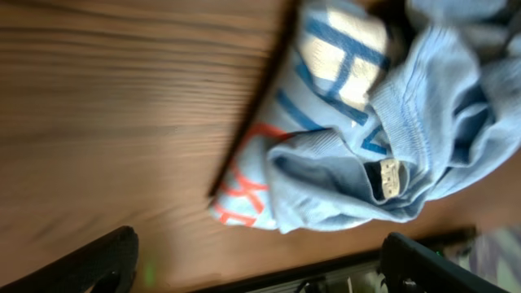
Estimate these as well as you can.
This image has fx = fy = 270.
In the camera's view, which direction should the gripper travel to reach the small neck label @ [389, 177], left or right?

right

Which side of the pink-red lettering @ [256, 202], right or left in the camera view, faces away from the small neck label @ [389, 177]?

left

